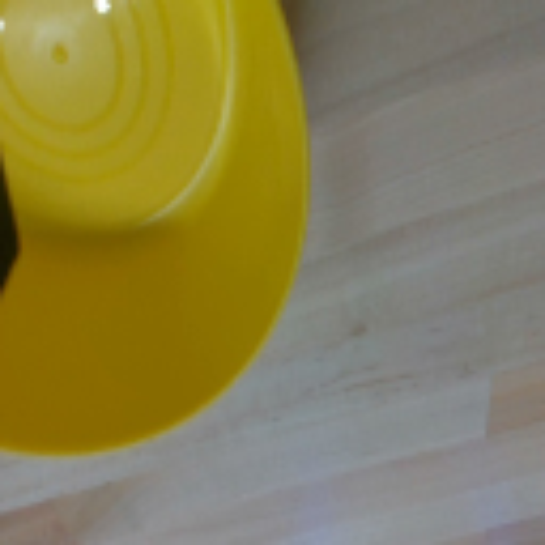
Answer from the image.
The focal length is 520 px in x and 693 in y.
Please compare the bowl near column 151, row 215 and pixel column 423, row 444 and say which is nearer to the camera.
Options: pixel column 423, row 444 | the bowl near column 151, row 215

the bowl near column 151, row 215

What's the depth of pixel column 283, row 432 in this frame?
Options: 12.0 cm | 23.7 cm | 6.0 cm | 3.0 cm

23.7 cm

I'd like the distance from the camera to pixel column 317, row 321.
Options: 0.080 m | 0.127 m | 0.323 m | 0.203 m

0.203 m

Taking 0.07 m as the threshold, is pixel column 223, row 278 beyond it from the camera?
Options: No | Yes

Yes

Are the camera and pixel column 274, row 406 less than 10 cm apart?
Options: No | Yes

No

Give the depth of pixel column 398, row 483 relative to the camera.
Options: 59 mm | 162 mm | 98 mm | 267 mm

267 mm

